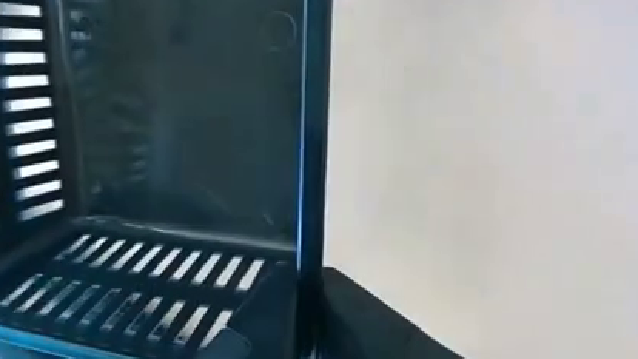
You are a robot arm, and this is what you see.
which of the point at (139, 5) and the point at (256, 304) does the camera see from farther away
the point at (139, 5)
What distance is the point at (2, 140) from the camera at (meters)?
about 0.155m
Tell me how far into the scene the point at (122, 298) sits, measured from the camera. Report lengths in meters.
about 0.147m
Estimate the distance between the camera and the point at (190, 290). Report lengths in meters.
about 0.152m
